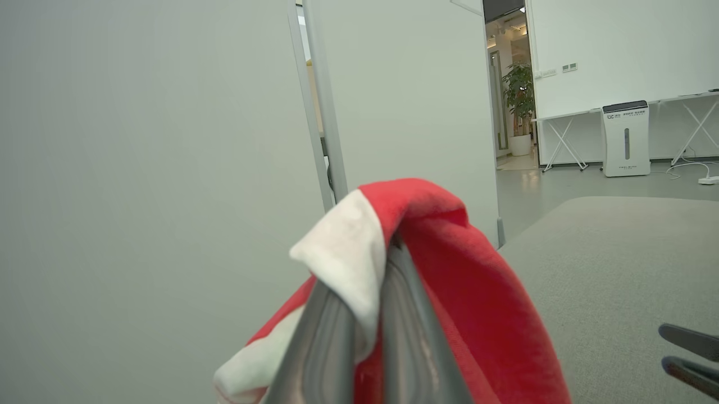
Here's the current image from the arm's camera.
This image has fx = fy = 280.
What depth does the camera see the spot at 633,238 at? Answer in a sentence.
Along the camera's viewing axis, the spot at 633,238 is 25.6 inches out.
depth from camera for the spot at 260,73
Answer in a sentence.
From the lens, the spot at 260,73 is about 23.4 inches away.
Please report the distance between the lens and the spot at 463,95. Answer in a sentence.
The spot at 463,95 lies at roughly 44.8 inches from the camera.
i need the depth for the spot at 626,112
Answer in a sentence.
From the lens, the spot at 626,112 is about 100.3 inches away.
